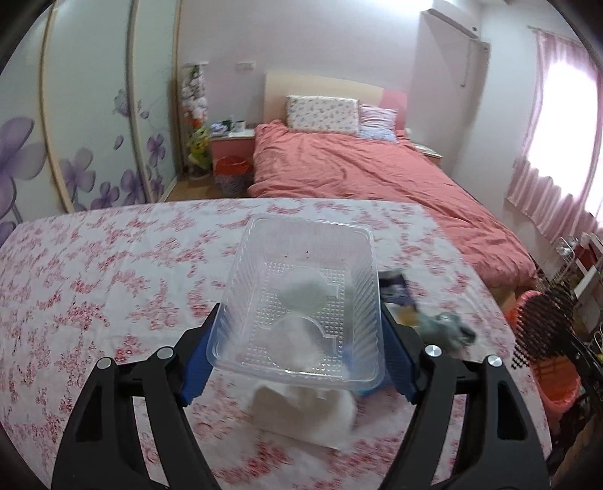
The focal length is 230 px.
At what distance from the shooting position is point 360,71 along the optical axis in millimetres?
1805

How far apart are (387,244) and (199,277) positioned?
280 mm

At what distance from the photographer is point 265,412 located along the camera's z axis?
5.24 inches

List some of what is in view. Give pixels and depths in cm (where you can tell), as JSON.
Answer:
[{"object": "floral table", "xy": [94, 287]}, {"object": "white tissue", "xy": [309, 415], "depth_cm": 13.6}, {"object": "clear plastic tray", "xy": [302, 287]}, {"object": "grey-green cloth", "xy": [445, 328], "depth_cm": 19.2}, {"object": "dark blue snack bag", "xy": [394, 290], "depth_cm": 21.6}]

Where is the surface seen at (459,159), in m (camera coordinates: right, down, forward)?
(2.204, -1.200, 2.509)

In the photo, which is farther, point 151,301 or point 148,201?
point 148,201

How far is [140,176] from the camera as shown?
1355 mm

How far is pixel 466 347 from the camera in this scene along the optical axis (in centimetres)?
21.1

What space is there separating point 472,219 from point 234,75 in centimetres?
224.0

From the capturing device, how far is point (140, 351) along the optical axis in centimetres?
17.9

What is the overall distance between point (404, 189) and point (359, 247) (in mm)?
1219

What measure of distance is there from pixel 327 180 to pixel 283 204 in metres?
0.734

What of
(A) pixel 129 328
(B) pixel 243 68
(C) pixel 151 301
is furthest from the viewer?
(B) pixel 243 68

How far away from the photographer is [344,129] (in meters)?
1.910

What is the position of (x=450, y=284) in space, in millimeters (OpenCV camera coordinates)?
(223, 58, 292)

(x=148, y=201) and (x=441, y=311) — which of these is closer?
(x=441, y=311)

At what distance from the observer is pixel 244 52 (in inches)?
61.57

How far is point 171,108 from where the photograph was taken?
5.467 feet
